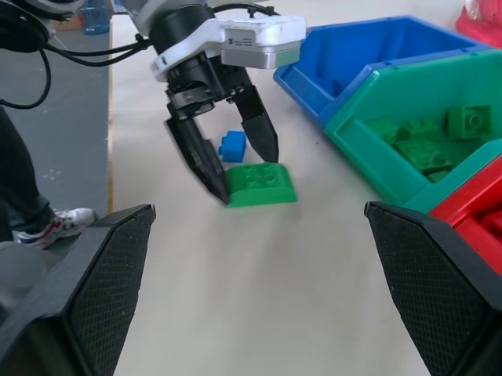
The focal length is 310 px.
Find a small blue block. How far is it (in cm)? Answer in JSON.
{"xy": [233, 144], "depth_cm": 28.6}
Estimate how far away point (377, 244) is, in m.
0.10
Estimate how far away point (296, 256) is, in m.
0.22
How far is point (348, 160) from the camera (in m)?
0.29
